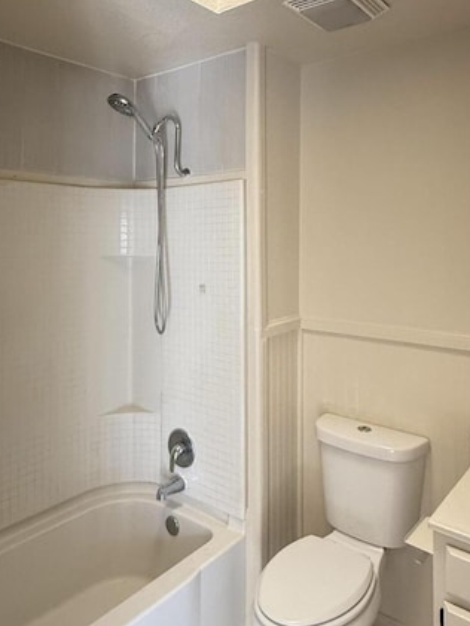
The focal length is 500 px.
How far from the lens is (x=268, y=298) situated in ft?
6.67

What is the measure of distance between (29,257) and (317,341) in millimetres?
1245

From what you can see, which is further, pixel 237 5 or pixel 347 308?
pixel 347 308

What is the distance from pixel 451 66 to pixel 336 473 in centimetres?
155

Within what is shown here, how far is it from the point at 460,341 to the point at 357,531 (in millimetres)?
781

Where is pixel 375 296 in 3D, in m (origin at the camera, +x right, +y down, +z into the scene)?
(0.56, -0.09, 1.99)

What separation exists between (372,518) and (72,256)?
61.6 inches

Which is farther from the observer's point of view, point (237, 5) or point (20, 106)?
point (20, 106)

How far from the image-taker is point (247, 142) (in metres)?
1.92

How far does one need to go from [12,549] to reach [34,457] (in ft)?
1.07

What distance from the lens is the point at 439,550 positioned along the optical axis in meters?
1.46

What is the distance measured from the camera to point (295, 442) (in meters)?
2.27

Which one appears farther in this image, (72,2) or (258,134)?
(258,134)

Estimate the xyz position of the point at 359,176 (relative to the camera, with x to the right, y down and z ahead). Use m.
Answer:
(0.50, -0.57, 1.96)

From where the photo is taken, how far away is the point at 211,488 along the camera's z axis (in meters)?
2.25

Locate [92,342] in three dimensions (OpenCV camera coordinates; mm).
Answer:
(-640, 105, 2341)

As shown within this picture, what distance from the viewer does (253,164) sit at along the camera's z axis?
6.27 feet

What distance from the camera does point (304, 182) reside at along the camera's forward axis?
214 centimetres

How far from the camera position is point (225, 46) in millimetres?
1867

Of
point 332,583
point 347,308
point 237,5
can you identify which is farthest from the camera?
point 347,308

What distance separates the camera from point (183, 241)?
7.26 ft

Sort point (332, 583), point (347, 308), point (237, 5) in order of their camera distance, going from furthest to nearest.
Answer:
point (347, 308), point (332, 583), point (237, 5)

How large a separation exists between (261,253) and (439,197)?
70cm
